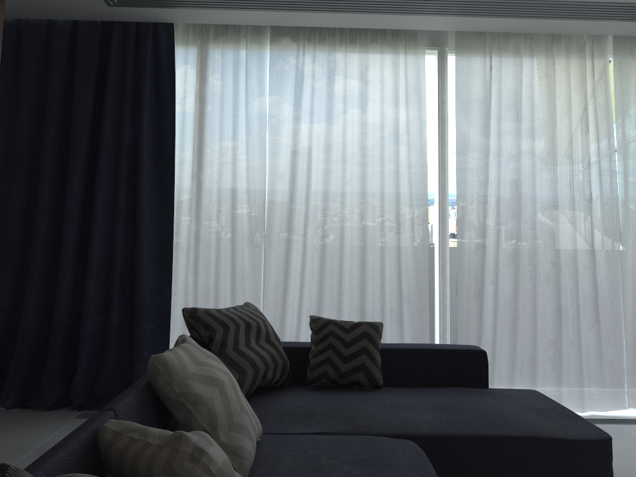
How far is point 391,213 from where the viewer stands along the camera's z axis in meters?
3.89

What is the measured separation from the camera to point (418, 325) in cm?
387

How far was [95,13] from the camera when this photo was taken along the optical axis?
143 inches

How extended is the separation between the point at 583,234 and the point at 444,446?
7.10 feet

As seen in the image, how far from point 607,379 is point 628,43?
231cm

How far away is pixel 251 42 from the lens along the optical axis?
3.89 metres

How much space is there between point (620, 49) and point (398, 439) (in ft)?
10.5

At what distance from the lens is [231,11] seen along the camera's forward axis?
3.55 meters

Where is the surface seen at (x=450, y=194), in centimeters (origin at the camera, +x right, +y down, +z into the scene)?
(95, -32, 406)

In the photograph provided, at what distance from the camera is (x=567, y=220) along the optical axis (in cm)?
387

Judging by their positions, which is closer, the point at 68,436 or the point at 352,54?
the point at 68,436

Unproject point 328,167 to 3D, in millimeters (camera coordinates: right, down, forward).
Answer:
(72, -478, 3831)

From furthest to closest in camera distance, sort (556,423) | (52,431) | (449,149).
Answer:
(449,149) → (52,431) → (556,423)

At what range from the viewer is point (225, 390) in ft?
6.31

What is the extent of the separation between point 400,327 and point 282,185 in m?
1.24

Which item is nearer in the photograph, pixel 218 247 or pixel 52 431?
pixel 52 431

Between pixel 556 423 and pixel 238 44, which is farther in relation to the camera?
pixel 238 44

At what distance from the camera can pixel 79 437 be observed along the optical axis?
129 cm

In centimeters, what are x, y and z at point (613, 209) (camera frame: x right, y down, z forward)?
(201, -20, 386)

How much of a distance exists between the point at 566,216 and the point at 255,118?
2.23m

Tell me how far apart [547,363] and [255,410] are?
221cm

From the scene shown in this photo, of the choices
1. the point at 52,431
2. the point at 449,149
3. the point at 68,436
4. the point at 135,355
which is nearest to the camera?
the point at 68,436

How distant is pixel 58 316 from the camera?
368cm
